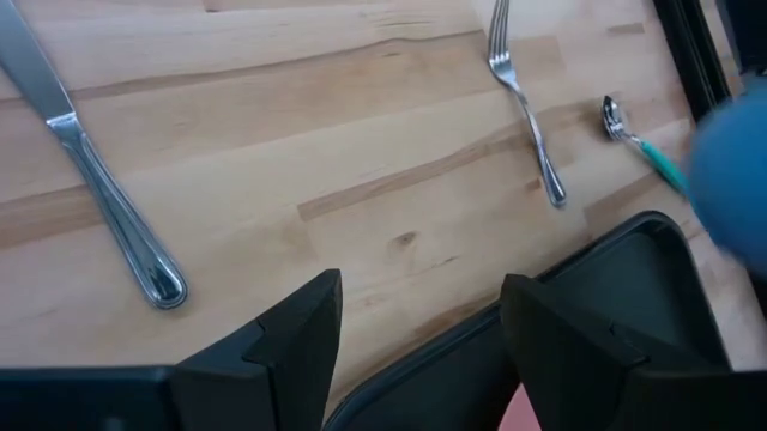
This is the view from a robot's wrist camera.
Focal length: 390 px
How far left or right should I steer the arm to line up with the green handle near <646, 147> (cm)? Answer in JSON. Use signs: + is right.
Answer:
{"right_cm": 27.9}
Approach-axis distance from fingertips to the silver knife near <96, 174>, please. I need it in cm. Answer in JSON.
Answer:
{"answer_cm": 10.0}
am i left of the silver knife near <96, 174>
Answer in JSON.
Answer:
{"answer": false}
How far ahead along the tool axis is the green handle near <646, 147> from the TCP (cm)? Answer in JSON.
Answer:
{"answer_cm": 33.5}
